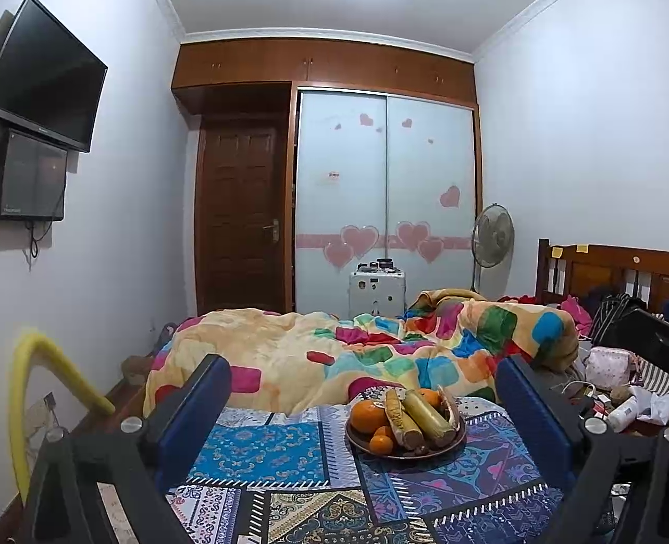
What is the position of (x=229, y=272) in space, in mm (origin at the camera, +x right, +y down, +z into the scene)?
(-981, 5, 2881)

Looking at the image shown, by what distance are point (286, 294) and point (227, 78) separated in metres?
1.742

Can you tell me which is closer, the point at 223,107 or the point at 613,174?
the point at 613,174

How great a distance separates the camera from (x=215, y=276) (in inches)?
113.26

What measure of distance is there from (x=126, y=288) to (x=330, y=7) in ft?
7.749

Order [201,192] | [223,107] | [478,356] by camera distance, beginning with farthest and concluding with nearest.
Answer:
1. [201,192]
2. [223,107]
3. [478,356]

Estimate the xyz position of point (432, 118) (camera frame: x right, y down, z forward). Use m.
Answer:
(0.774, -1.245, 2.292)

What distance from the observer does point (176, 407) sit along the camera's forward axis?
3.35 inches

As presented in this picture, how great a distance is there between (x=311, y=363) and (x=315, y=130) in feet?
6.323

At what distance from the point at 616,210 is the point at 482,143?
1.456 m

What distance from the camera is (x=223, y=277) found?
288.2 cm

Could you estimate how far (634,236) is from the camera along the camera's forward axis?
0.967m

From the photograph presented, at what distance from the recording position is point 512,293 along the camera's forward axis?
2.009 meters

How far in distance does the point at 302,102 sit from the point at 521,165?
5.492ft

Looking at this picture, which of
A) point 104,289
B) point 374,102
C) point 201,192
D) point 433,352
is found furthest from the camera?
point 201,192

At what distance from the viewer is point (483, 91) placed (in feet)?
7.099

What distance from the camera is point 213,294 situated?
2890mm

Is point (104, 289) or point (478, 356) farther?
point (104, 289)

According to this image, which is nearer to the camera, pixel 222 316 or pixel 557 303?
pixel 222 316

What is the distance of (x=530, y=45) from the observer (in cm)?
144.8

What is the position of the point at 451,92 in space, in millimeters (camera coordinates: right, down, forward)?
(957, -1519, 2263)

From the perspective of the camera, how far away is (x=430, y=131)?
2305 millimetres

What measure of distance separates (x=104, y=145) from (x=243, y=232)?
1.642m
